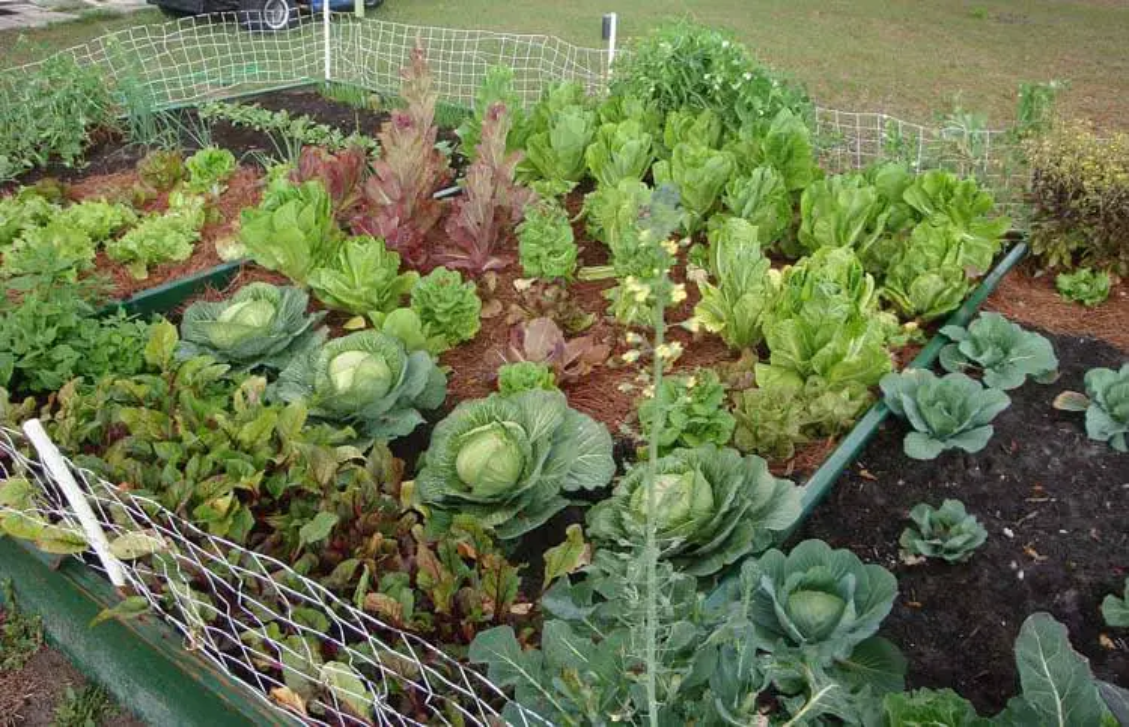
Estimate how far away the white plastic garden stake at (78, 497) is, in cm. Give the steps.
Edge pixels: (30, 419), (122, 588)
Actual size ≈ 38.6 cm
Size in pixels = √((122 - 30)² + (588 - 419)²) = 192 px
Focal length ≈ 910 px
Depth = focal length × actual size / size in pixels = 910 × 38.6 / 192 = 182.9 cm
